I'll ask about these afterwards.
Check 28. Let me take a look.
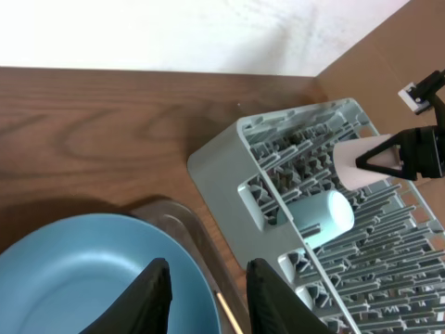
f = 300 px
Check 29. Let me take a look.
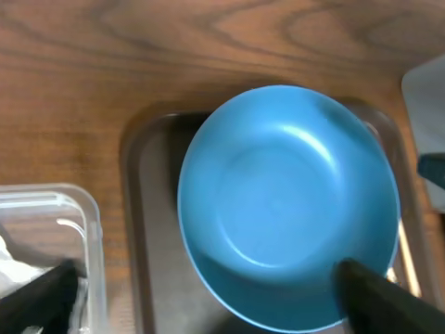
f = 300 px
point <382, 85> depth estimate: 0.37 meters.
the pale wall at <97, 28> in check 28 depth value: 0.34 meters.
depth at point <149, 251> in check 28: 0.28 meters.
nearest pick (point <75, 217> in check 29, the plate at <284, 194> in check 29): Point <75, 217> in check 29.
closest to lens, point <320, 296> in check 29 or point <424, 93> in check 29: Point <320, 296> in check 29.
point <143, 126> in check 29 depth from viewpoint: 0.27 meters.
